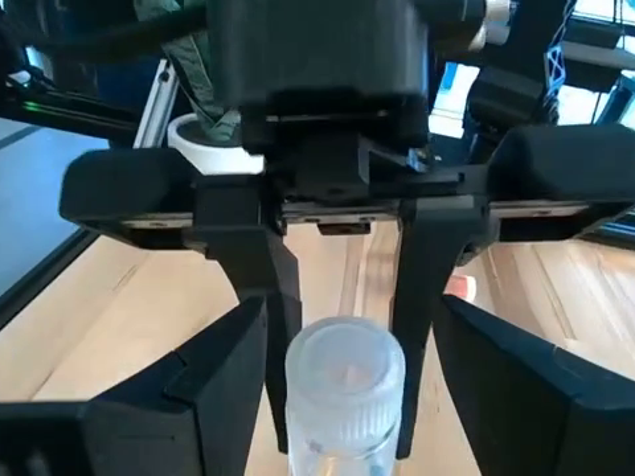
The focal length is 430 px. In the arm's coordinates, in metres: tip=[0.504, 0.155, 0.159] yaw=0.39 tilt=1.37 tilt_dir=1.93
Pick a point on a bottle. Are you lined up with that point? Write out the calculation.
Bottle: pixel (344, 361)
Spot straight below the gripper: (343, 367)
Offset right in the image ≈ 0.000 m
Offset up in the image ≈ 0.002 m
Image right, in the arm's axes = (cos(yaw), sin(yaw)) = (cos(0.39), sin(0.39)) = (0.925, 0.380)
Image up, in the arm's axes = (-sin(yaw), cos(yaw)) = (-0.380, 0.925)
Move = offset right × image right + offset up × image up = 0.000 × (0.925, 0.380) + 0.002 × (-0.380, 0.925) = (-0.001, 0.002) m
Target = tip + move = (0.504, 0.155) + (-0.001, 0.002) = (0.503, 0.157) m
Length of the move = √((-0.001)² + 0.002²) = 0.002 m
Lined up (within 0.02 m)? 0.002 < 0.02, so yes
